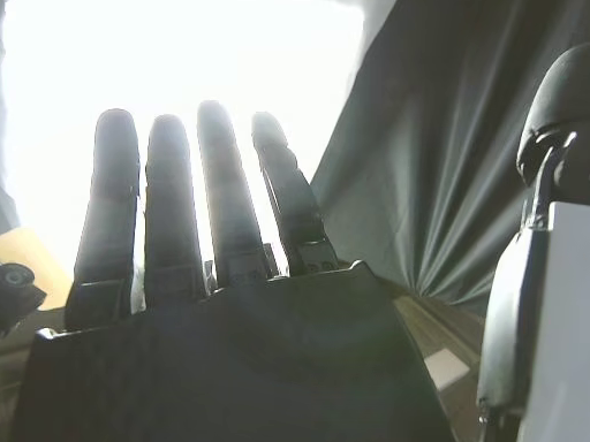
How far is the point at (89, 18) from where the picture was taken?
=> The depth of the point at (89, 18) is 41.8 cm.
Please estimate how far the point at (478, 43) lies from the point at (131, 55).
=> The point at (478, 43) and the point at (131, 55) sit about 66.8 cm from each other.
is the point at (68, 43) more distant from the lens than the point at (464, 130)
True or false?
=> False.
Depth reading at the point at (131, 55)?
=> The camera is separated from the point at (131, 55) by 46.7 cm.
i need the depth for the point at (44, 16)
=> In camera coordinates, the point at (44, 16) has a depth of 40.0 cm.
What is the distance between the camera and the point at (452, 130)?
=> In this image, the depth of the point at (452, 130) is roughly 82.3 cm.
